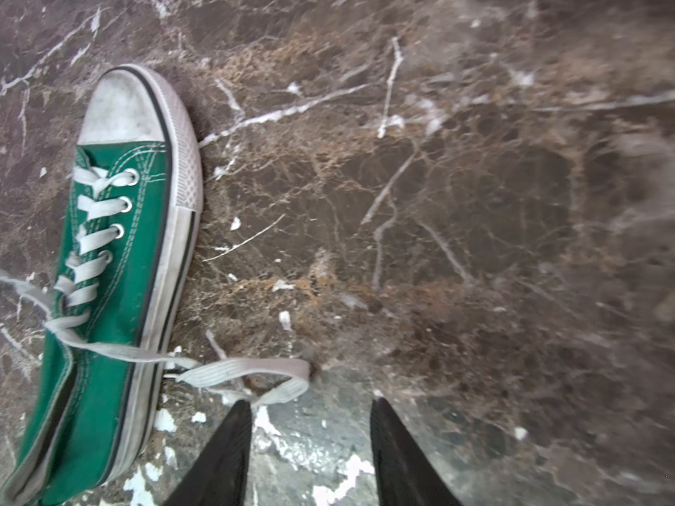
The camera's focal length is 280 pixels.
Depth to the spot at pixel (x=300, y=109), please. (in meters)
0.178

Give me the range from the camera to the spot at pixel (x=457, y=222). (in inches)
5.8

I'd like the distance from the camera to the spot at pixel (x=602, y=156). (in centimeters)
13.7

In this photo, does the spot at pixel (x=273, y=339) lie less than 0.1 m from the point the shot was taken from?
No

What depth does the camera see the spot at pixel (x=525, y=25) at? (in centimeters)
15.0

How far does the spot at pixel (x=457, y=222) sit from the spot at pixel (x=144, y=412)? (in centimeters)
21.7

